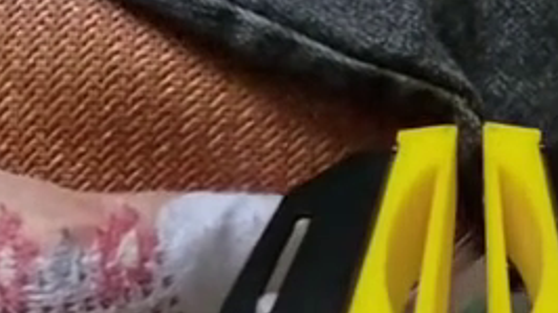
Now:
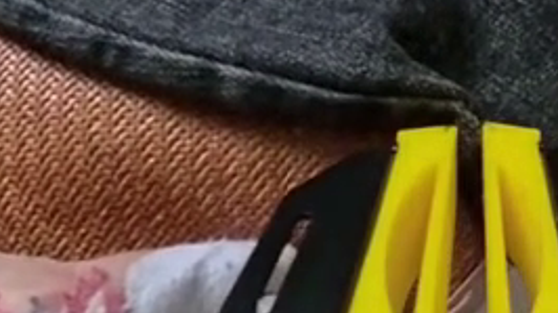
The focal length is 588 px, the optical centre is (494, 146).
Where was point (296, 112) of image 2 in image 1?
[304, 71]
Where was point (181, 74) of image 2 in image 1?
[199, 11]
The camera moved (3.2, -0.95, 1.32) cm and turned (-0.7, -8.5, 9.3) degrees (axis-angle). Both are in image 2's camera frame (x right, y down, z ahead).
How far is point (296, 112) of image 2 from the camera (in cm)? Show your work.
Same point in image 1: (304, 71)
Lens distortion: too large to triangulate
Depth by eye ≈ 20.5 cm
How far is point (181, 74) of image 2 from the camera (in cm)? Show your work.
Same point in image 1: (199, 11)
Lens distortion: too large to triangulate
Depth by eye ≈ 19.0 cm
